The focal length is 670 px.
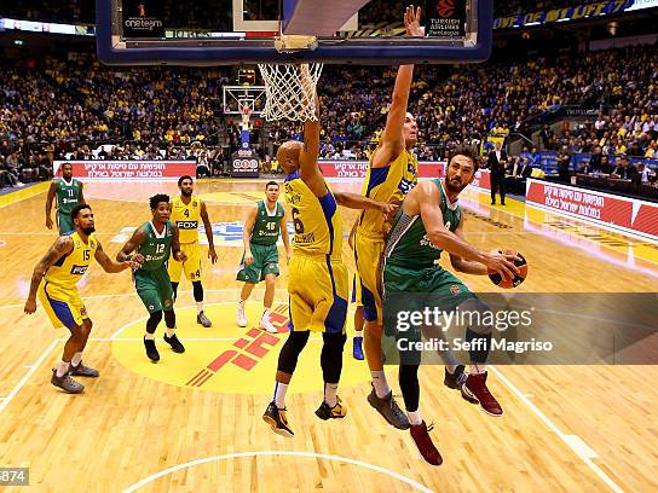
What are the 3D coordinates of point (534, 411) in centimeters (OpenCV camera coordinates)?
(204, 164, 675)

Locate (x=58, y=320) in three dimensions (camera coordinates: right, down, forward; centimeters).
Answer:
(-283, 78, 699)

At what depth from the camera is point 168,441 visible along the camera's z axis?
5.97m

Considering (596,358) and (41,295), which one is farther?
(596,358)

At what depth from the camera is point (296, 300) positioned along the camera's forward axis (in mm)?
5000

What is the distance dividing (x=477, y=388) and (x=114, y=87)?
36557 mm

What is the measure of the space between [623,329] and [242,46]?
25.4 feet

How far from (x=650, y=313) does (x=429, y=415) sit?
18.0ft

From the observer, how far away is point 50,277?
22.6 ft

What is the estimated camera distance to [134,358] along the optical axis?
8.01 meters

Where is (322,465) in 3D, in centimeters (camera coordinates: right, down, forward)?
(-6, 183, 562)

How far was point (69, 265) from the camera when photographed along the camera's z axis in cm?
693

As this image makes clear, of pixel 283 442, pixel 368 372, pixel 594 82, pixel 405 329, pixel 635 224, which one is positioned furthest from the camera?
pixel 594 82

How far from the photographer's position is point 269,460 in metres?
5.69

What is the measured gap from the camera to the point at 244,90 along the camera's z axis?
28.9 meters

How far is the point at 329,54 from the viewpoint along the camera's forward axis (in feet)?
14.7

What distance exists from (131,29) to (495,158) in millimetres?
18323

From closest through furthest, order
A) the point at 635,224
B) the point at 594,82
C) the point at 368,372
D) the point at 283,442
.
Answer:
the point at 283,442
the point at 368,372
the point at 635,224
the point at 594,82

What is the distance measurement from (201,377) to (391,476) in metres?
2.77

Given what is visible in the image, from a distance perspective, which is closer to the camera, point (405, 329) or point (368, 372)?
point (405, 329)

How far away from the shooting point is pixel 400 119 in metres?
4.90

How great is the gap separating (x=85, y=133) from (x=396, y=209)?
32.1 meters

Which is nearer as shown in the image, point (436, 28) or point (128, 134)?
point (436, 28)
